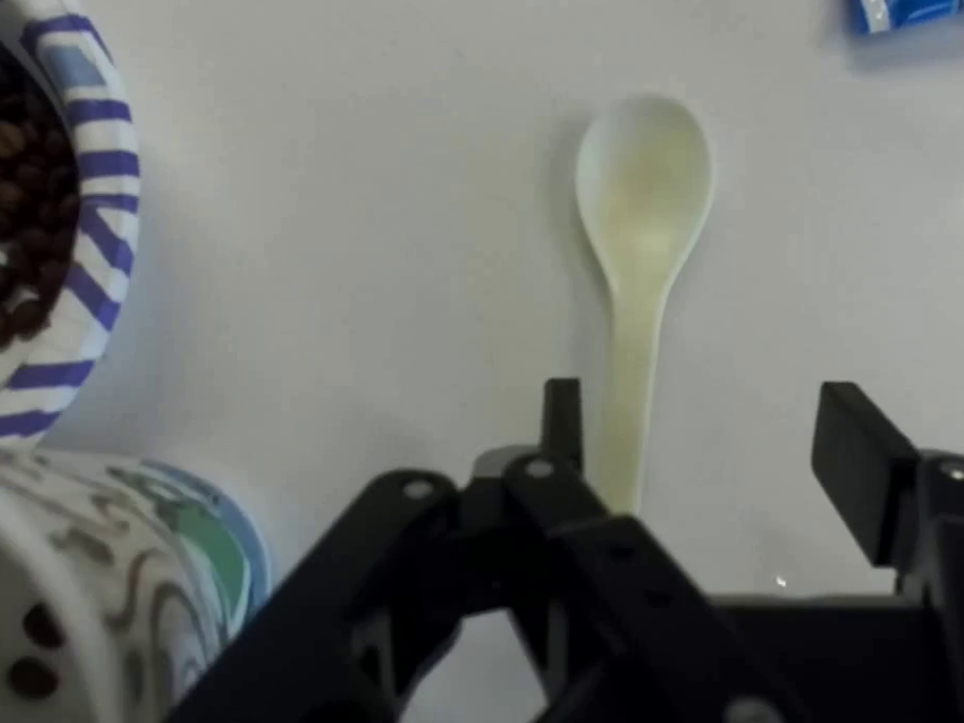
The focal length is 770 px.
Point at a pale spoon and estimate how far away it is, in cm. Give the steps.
Position in the image: (636, 291)
Opposite edges: (643, 97), (643, 447)
Apparent size = 447 − 97 = 350 px
Real size ≈ 9.4 cm
Depth = focal length × real size / apparent size = 770 × 9.4 / 350 = 20.7 cm
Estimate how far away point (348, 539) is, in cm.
10.5
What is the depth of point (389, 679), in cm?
9.8
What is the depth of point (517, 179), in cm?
20.6
